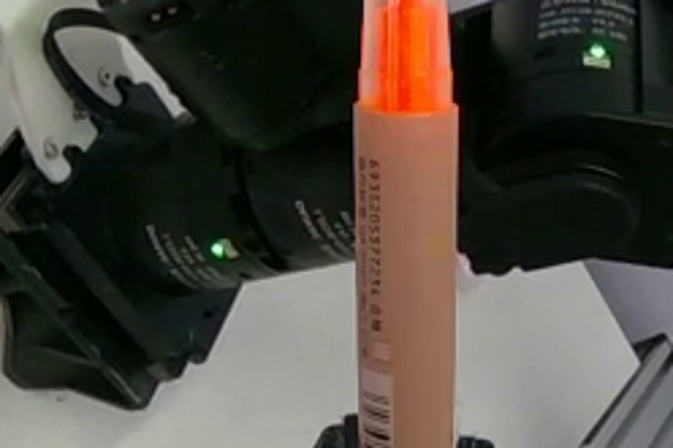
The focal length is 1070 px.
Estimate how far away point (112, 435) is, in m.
0.454
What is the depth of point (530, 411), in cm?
69.1
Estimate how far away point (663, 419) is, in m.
0.811
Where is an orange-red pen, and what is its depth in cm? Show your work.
Position in the image: (405, 191)
Edges: (356, 272), (454, 272)
Size in pixels = 454 - 356 = 98 px
Real size ≈ 1.0 cm
Distance = focal length · real size / size in pixels = 1070 · 1.0 / 98 = 10.9 cm
